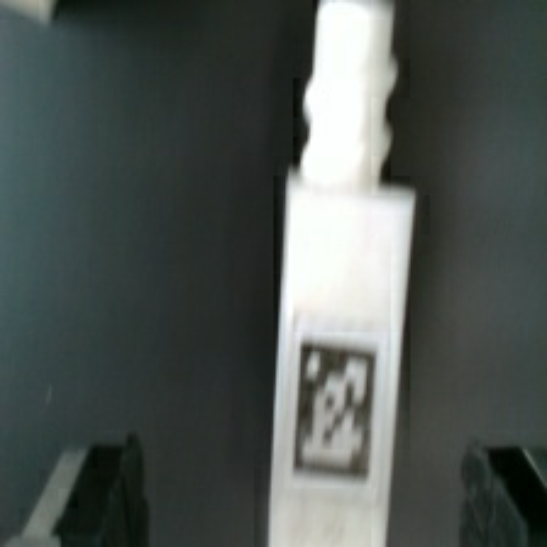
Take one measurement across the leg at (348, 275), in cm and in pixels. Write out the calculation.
Physical span ≈ 3.1 cm
Opposite edges: (285, 271), (407, 279)
Span in pixels = √((407 − 285)² + (279 − 271)²) = 122 px
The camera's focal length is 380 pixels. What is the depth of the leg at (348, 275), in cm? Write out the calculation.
Depth = focal length × physical span ÷ span in pixels = 380 × 3.1 ÷ 122 = 9.7 cm
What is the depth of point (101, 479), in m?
0.07
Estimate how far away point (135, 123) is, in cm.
12.1
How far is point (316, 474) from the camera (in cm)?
10.2
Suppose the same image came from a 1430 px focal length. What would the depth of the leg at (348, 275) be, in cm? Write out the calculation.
Depth = focal length × physical span ÷ span in pixels = 1430 × 3.1 ÷ 122 = 36.3 cm
